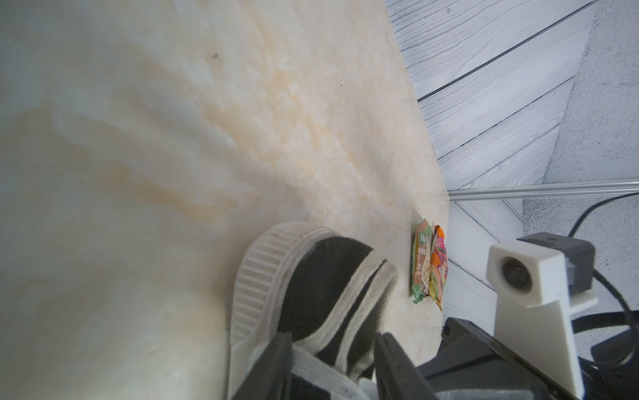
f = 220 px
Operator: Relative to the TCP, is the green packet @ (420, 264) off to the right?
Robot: yep
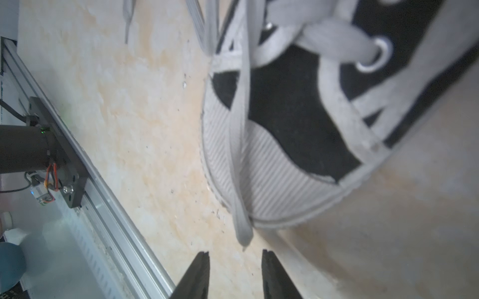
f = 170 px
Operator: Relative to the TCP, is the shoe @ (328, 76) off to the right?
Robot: yep
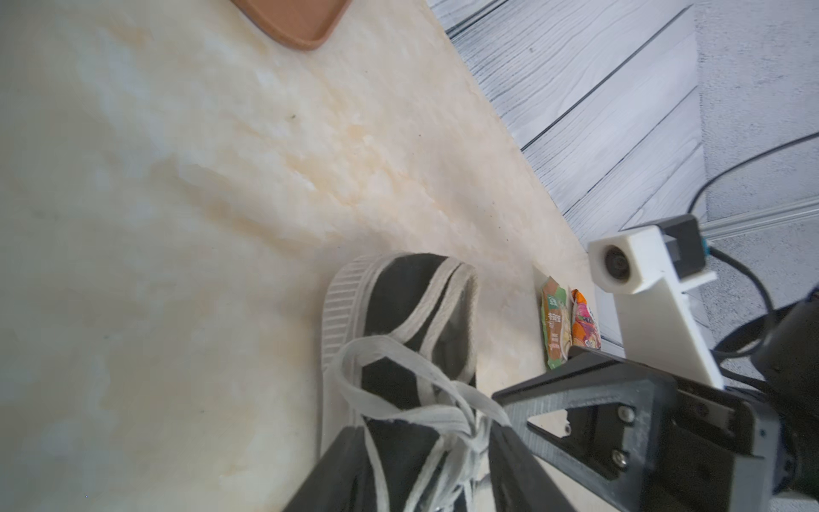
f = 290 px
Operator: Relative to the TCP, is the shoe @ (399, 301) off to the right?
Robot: nope
